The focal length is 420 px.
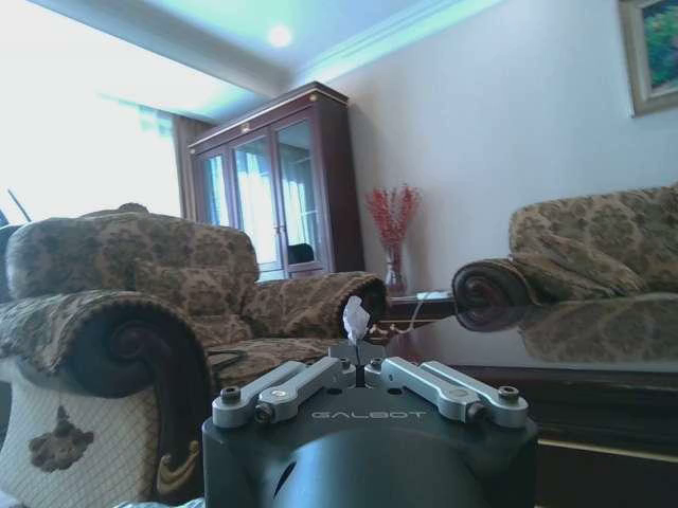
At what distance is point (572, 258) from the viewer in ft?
5.455

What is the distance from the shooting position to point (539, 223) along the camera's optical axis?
2143 millimetres

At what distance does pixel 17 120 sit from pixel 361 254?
2581 millimetres

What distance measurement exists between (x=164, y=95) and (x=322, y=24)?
141.0 cm

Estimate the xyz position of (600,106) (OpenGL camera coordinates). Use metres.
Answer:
(1.451, 0.827, -2.219)

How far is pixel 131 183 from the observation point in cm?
343.6

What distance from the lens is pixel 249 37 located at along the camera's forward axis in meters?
2.984

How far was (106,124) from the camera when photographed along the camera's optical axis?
3338 mm

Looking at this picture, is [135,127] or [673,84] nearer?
[673,84]

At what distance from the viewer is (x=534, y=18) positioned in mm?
2401

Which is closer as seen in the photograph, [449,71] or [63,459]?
[63,459]

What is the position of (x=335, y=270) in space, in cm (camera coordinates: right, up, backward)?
(1.6, -8.2, -278.5)

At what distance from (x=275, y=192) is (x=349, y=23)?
131.7 centimetres

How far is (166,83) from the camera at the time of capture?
3.148m

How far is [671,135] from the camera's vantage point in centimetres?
204.5

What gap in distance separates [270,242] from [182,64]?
140.8cm
